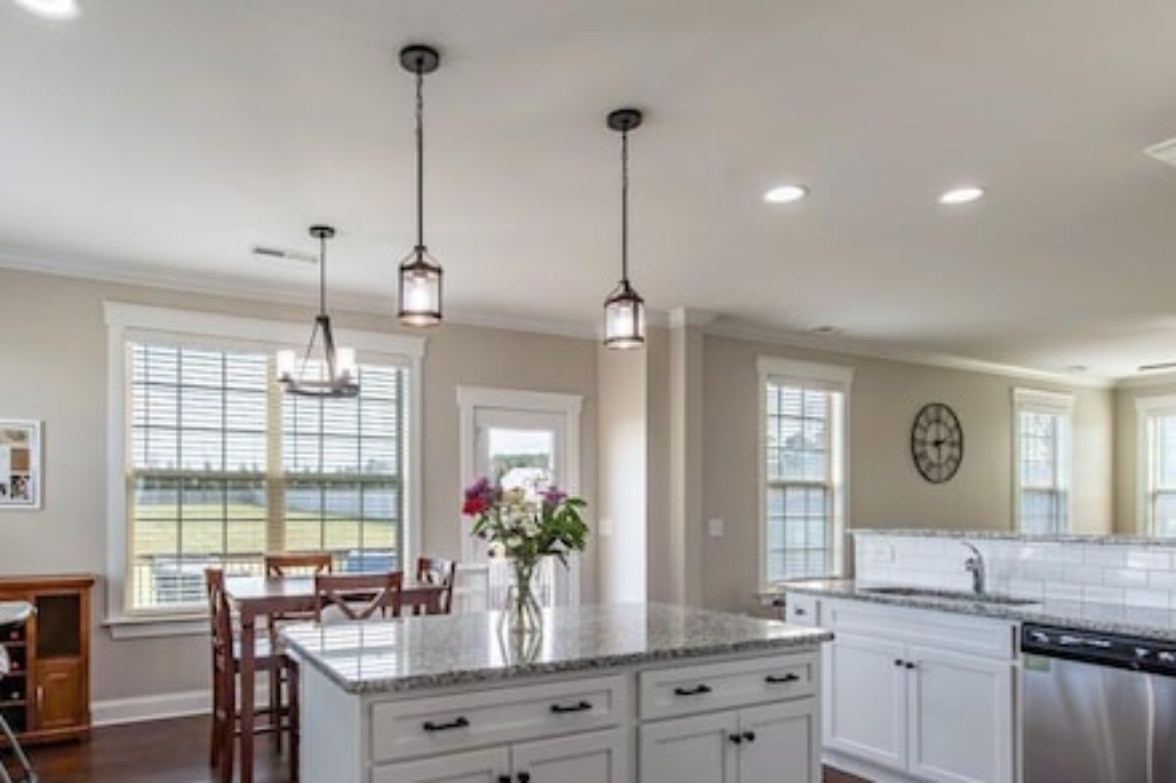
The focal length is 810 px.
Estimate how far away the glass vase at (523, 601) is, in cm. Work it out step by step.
Opposite edges: (526, 559), (522, 634)
Actual size ~ 24.8 cm
Size in pixels = sqrt((526 - 522)**2 + (634 - 559)**2) = 75 px
Distance = focal length * actual size / size in pixels = 810 * 24.8 / 75 = 267.8 cm
